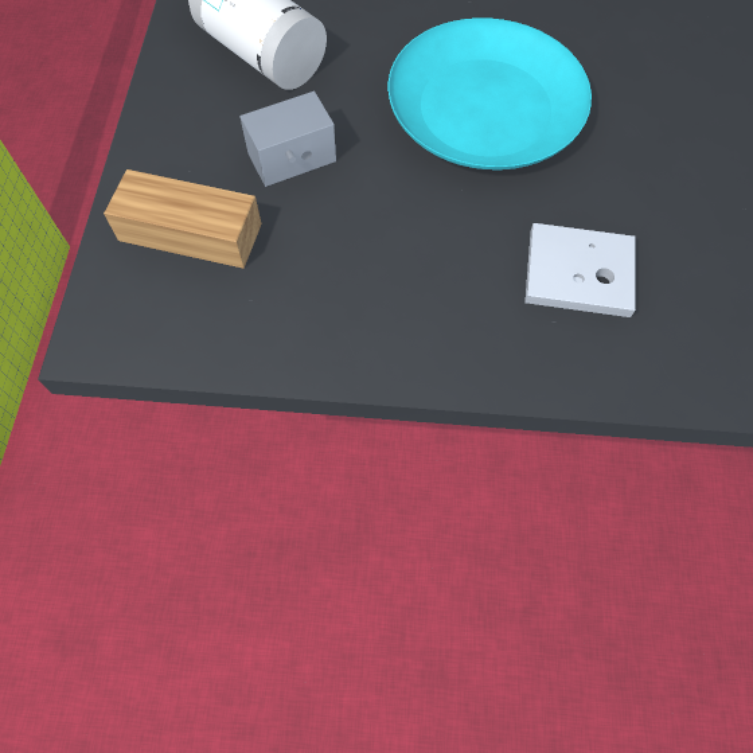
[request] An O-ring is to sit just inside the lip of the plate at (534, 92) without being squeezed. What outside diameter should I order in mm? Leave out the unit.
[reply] 172
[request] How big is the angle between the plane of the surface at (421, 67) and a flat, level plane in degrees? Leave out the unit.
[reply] 25
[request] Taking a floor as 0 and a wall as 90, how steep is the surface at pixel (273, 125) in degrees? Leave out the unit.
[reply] 0
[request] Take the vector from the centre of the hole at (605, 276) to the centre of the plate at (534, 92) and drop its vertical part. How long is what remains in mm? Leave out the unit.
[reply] 199
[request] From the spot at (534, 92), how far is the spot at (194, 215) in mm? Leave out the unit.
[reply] 325
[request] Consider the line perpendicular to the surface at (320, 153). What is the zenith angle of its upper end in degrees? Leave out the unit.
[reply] 90
